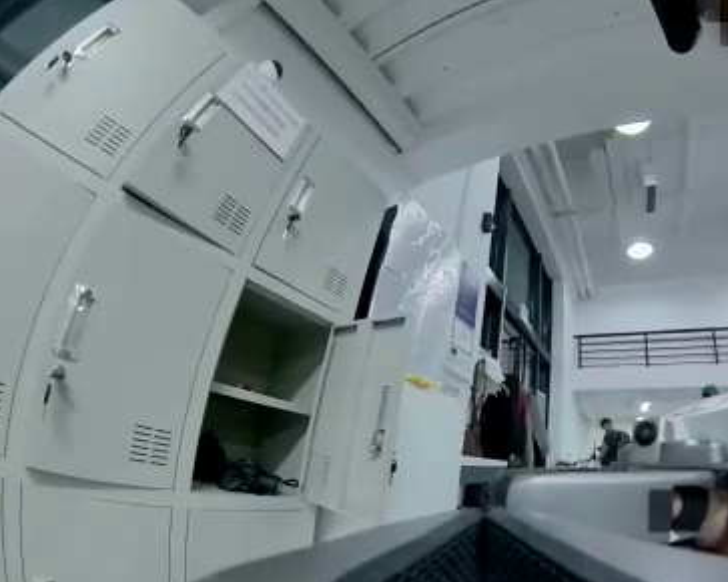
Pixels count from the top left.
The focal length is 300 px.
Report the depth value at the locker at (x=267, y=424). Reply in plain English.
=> 2.8 ft from the camera.
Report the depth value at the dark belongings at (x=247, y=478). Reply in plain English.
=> 1.9 ft from the camera.
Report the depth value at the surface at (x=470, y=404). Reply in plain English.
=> 5.8 ft from the camera.
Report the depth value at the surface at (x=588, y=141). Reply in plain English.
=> 8.5 ft from the camera.
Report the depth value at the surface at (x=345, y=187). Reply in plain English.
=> 2.7 ft from the camera.
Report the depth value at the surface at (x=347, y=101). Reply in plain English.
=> 4.6 ft from the camera.
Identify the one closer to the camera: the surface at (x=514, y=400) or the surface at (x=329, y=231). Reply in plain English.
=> The surface at (x=329, y=231) is in front.
